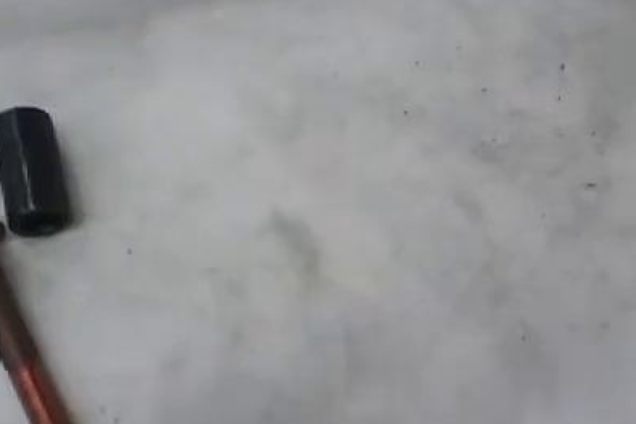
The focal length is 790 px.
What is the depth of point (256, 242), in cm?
23.5
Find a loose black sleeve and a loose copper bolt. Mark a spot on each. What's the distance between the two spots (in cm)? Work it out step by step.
Loose black sleeve: at (28, 173), depth ≈ 21.6 cm
Loose copper bolt: at (5, 337), depth ≈ 20.5 cm
Gap across the image ≈ 4.4 cm
Depth gap = 21.6 - 20.5 = 1.1 cm
Distance = √(gap across the image² + depth gap²) = √(4.4² + 1.1²) = 4.5 cm
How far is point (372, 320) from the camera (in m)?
0.23
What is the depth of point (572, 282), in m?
0.24
